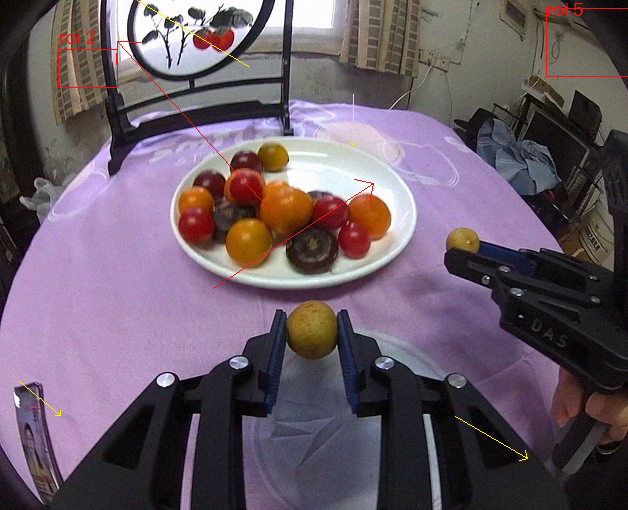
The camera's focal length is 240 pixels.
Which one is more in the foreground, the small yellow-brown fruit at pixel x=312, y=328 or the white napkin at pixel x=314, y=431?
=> The small yellow-brown fruit.
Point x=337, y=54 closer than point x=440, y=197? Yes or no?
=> No.
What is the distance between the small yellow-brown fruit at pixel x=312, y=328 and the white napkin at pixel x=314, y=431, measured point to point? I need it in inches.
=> 3.4 in.
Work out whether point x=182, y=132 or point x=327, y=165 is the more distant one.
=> Point x=182, y=132.
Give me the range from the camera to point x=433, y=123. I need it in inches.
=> 19.6 in.
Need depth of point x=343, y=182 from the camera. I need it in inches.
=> 11.5 in.
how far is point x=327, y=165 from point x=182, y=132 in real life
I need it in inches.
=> 12.3 in.
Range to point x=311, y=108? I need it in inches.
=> 18.6 in.
